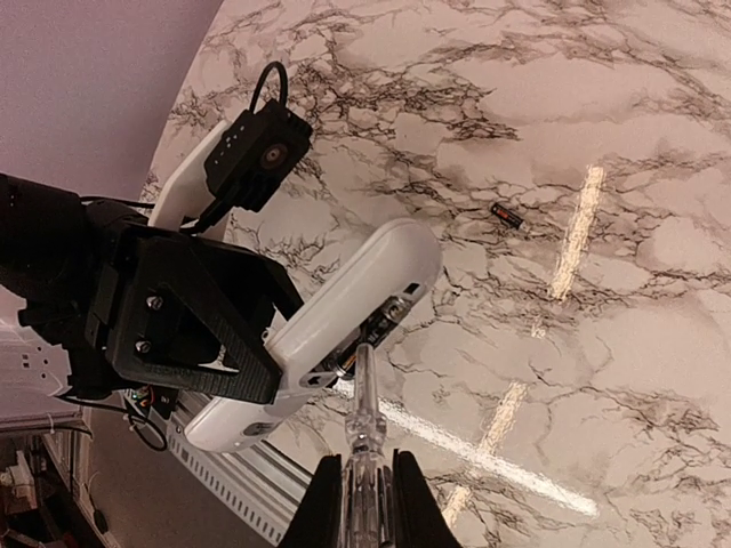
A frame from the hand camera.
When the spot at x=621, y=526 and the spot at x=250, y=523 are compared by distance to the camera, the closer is the spot at x=621, y=526.
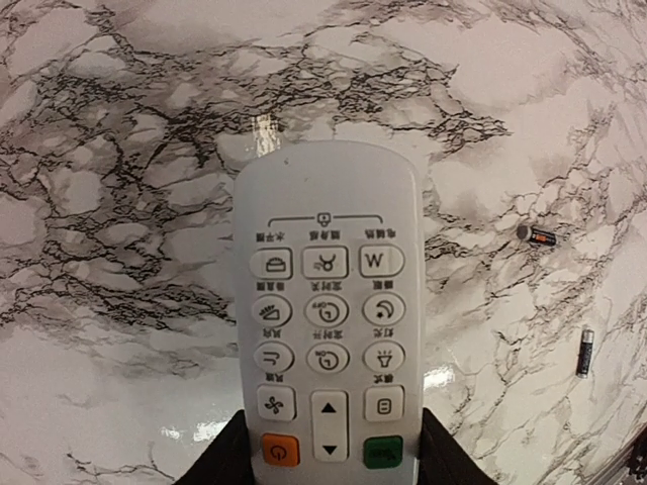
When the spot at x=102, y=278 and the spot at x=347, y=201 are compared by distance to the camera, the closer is the spot at x=347, y=201.
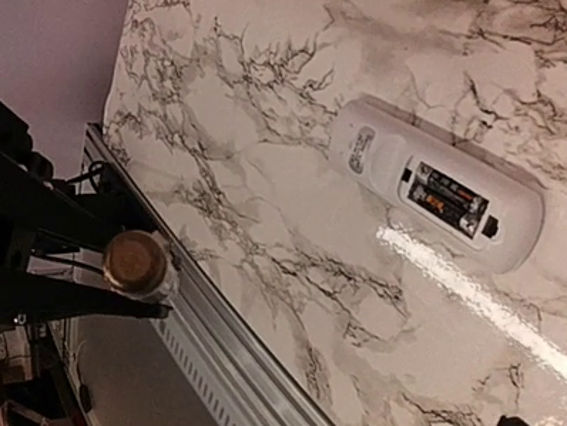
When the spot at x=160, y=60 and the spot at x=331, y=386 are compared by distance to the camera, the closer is the spot at x=331, y=386.
